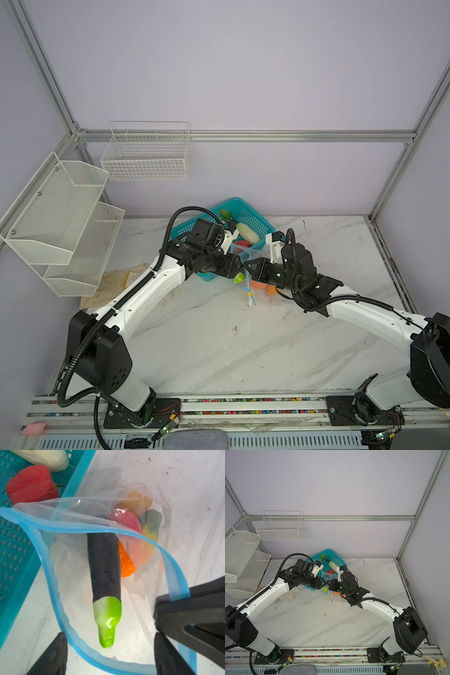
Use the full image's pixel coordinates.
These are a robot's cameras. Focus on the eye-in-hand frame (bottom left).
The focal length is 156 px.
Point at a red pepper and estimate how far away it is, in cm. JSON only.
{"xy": [32, 484], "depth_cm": 23.5}
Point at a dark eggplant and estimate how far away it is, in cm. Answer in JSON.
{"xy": [104, 565], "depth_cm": 17.0}
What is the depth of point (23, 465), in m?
0.292
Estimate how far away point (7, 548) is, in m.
0.262
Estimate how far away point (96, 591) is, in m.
0.161
